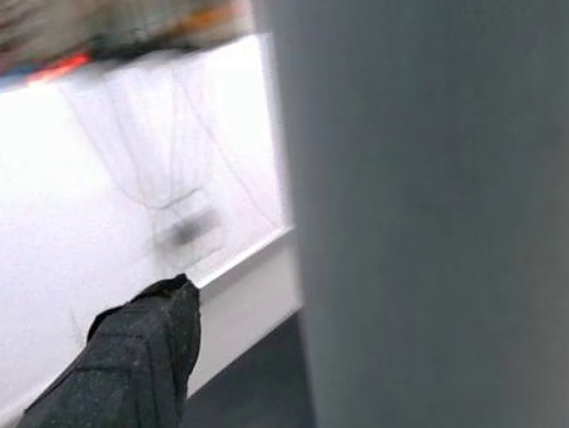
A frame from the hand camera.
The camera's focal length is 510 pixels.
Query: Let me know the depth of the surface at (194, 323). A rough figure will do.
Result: 10 centimeters
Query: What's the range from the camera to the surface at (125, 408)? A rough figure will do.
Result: 7 centimeters
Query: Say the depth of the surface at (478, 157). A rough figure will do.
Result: 5 centimeters
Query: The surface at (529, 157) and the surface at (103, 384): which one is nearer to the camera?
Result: the surface at (529, 157)
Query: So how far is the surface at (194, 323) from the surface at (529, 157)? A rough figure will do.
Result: 7 centimeters
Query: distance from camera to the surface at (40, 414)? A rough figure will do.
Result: 7 centimeters
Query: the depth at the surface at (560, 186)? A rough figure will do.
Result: 5 centimeters
